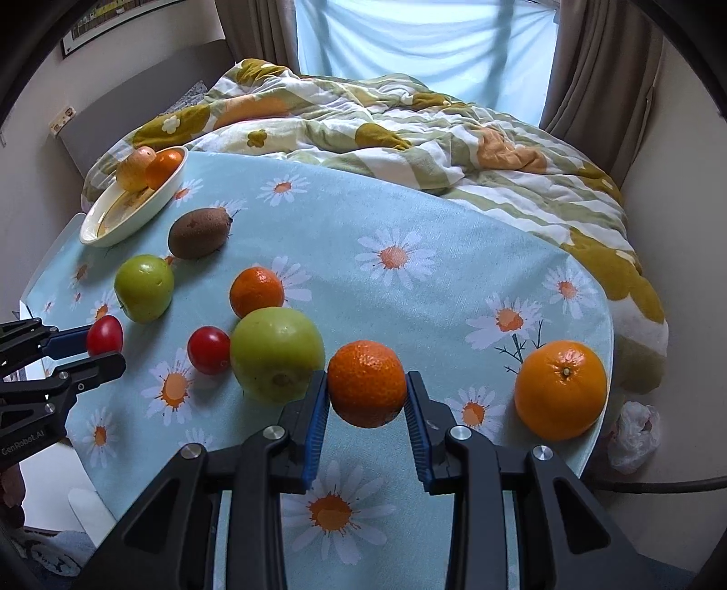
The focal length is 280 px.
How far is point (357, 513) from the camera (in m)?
0.124
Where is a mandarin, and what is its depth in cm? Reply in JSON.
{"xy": [367, 382], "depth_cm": 9.8}
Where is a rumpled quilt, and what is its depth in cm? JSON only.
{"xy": [409, 127], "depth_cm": 70.4}
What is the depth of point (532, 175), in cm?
57.5
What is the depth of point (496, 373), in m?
0.163
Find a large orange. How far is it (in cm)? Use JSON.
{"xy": [560, 389], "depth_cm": 11.1}
